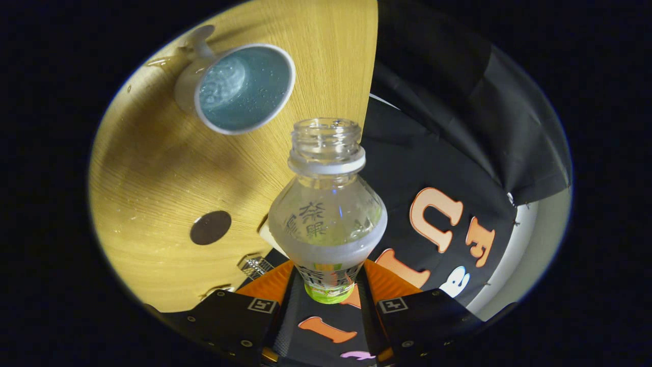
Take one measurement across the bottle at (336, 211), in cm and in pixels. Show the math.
True size ~ 6.0 cm
Edges: (278, 195), (386, 226)
Size in the image = sqrt((386 - 278)**2 + (226 - 195)**2) = 112 px
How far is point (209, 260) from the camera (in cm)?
32.0
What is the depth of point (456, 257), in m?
0.612
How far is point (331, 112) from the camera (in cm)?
39.1
